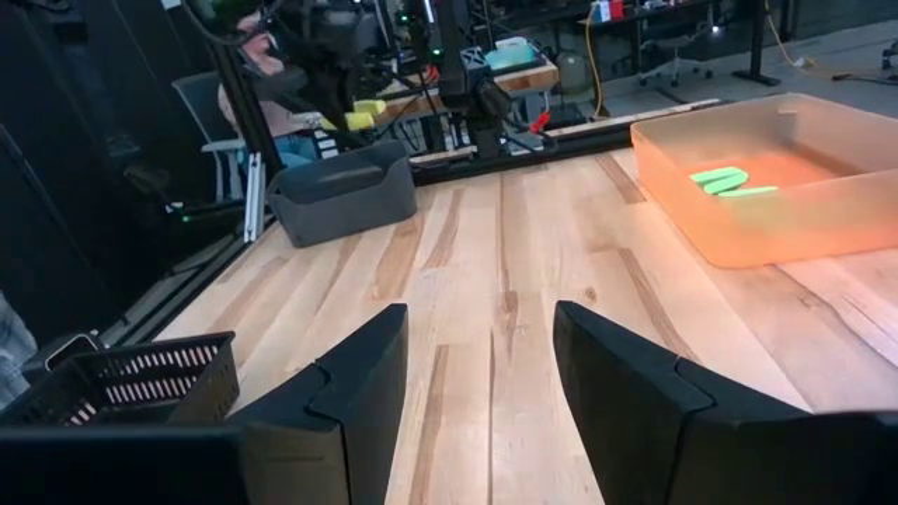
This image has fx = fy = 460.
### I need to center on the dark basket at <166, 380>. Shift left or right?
left

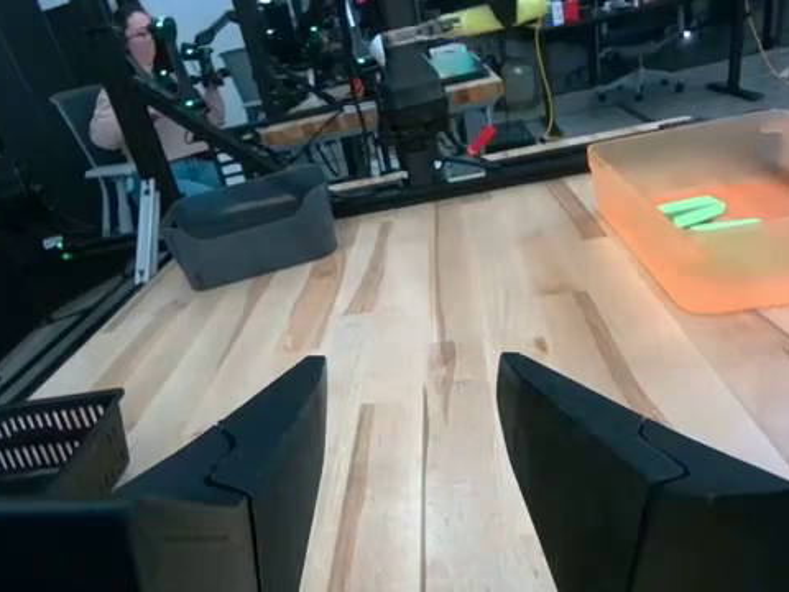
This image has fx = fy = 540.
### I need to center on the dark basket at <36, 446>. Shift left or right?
left

